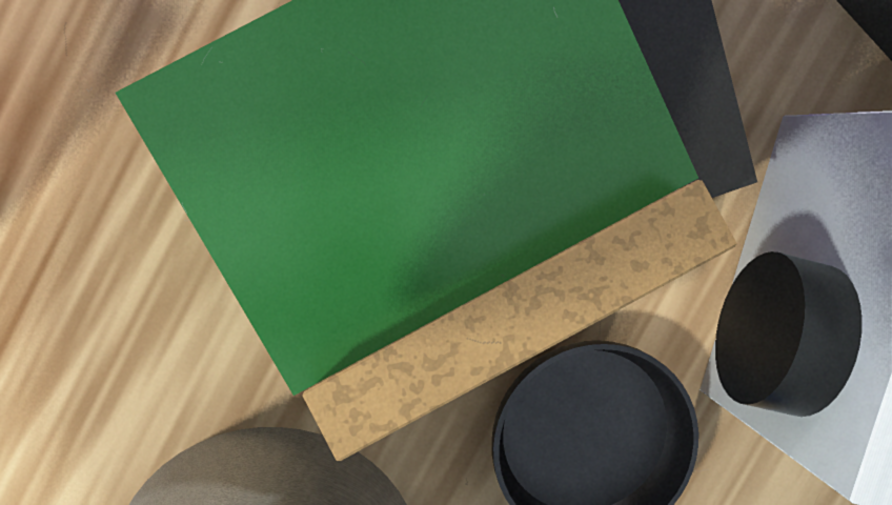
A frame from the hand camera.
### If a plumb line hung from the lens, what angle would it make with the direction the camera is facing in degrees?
around 11°

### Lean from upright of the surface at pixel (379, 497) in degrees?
around 0°

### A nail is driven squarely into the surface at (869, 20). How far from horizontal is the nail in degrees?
around 0°

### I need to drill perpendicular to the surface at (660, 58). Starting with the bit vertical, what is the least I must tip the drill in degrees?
around 0°

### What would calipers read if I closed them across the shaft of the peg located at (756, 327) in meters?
around 0.04 m

